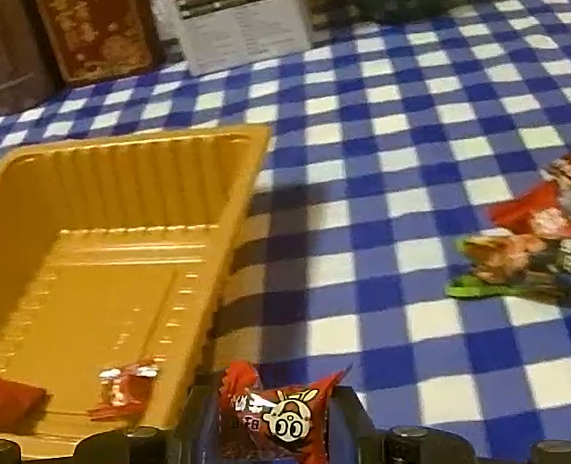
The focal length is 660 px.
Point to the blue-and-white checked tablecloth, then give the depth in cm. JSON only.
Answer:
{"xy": [541, 124], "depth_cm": 48.7}

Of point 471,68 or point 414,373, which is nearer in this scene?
point 414,373

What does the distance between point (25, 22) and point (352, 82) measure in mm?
384

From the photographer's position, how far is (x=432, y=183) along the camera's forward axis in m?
0.457

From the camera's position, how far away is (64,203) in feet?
1.628

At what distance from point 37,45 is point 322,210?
45.4cm

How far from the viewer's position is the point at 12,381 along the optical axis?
359 mm

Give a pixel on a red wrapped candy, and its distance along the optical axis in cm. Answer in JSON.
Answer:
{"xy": [273, 418], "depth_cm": 13.6}

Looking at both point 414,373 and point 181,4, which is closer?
point 414,373

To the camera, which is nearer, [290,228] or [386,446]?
[386,446]

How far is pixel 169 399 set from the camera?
267 millimetres

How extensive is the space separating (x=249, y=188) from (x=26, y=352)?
17.9 cm

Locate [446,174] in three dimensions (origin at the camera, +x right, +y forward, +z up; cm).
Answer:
(11.4, 46.1, 4.1)

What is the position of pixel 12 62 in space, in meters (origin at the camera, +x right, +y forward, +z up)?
(-0.313, 0.705, 0.195)

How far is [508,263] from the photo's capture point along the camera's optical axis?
13.22 inches

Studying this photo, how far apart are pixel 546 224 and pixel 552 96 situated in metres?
0.210

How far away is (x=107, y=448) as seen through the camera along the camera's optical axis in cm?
8.7

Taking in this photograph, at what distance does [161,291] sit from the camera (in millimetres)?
428

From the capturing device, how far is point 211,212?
0.474m
